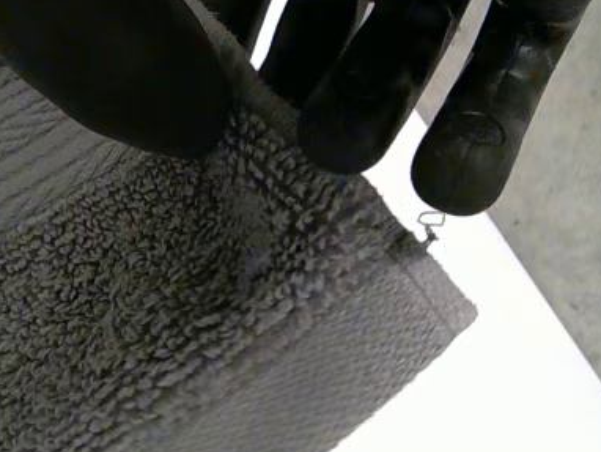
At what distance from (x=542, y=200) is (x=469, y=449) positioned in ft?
0.990

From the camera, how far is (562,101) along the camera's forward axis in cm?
56.7

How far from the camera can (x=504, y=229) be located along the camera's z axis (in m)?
0.620

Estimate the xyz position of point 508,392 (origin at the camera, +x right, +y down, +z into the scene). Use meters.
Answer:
(0.148, 0.118, 0.450)

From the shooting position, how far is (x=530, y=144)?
589 millimetres

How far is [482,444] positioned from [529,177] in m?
0.297

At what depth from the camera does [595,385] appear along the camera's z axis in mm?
597

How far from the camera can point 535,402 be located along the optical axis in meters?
0.478

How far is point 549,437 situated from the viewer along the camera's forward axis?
46.6 centimetres

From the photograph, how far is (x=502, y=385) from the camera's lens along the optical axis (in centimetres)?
44.9

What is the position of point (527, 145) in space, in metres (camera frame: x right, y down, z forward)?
(0.212, -0.075, 0.591)

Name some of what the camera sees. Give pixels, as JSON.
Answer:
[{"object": "stray thread", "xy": [428, 224]}]

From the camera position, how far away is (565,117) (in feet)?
1.868

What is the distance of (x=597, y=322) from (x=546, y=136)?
182 mm
